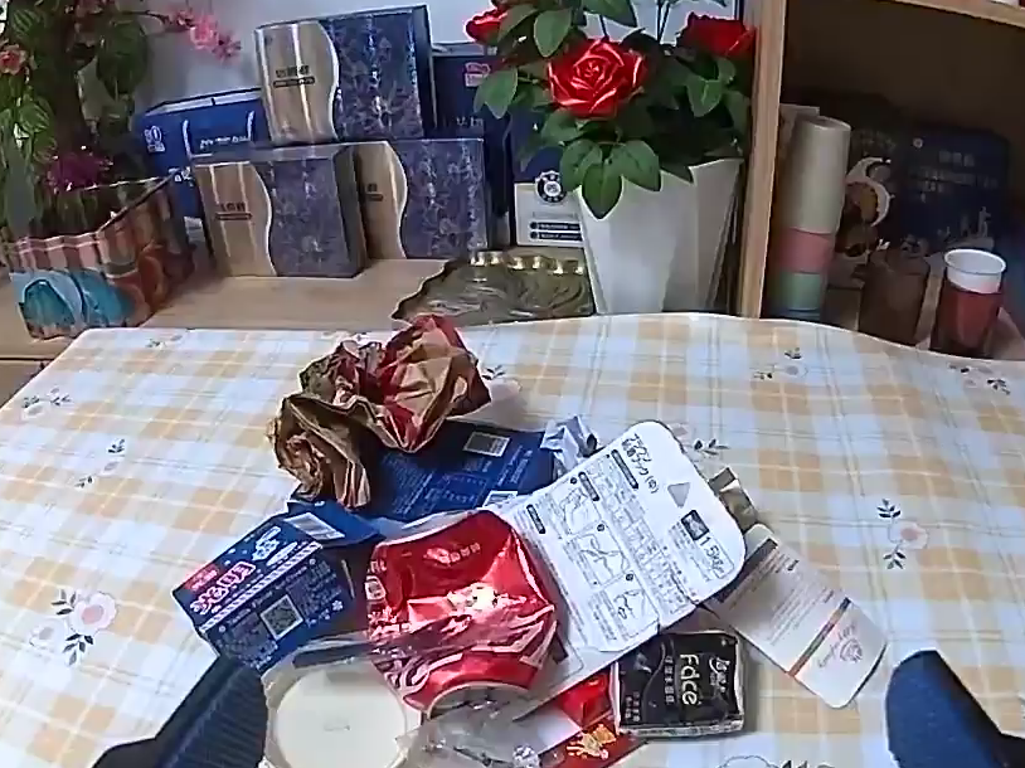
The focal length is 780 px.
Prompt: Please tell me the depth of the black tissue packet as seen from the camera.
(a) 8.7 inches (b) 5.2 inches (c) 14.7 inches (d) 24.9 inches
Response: c

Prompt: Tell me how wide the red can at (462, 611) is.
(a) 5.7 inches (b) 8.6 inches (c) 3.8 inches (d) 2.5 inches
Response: c

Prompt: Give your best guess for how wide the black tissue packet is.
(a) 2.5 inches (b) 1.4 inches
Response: a

